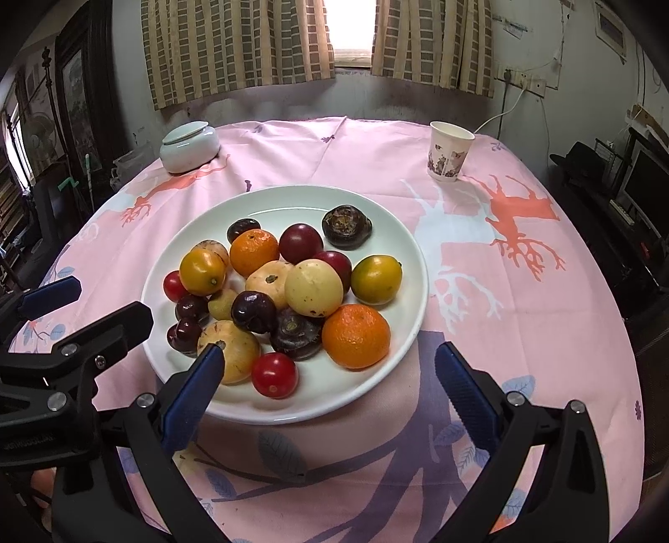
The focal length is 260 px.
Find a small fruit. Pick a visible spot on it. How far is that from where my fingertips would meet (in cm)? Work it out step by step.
Where the fingertips would meet: at (333, 343), depth ≈ 12.9 cm
Small fruit: at (356, 334), depth ≈ 15.4 cm
Ahead = object depth - fingertip depth = 15.4 - 12.9 = 2.5 cm
Right of the fingertips ≈ 1.4 cm
Down from the fingertips ≈ 0.1 cm
Distance = √(ahead² + right² + down²) = √(2.5² + 1.4² + 0.1²) = 2.9 cm
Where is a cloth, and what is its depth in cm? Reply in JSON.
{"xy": [521, 296], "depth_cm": 20.2}
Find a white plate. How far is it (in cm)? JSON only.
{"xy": [326, 387], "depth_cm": 16.1}
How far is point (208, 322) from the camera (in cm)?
20.1
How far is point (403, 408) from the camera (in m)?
0.156
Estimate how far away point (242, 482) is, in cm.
12.2
